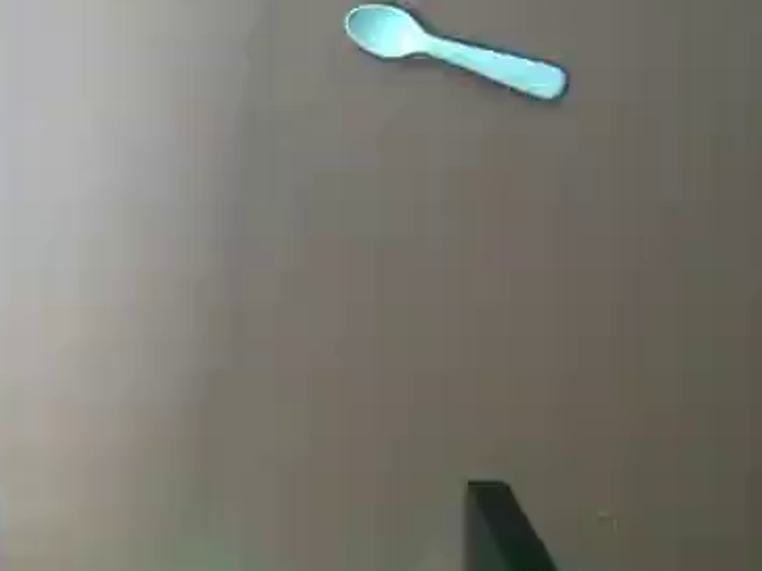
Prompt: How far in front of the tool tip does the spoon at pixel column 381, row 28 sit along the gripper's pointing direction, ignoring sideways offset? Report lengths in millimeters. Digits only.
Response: 417

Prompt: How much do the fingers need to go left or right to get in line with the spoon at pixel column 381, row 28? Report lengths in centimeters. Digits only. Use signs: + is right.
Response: +7.7

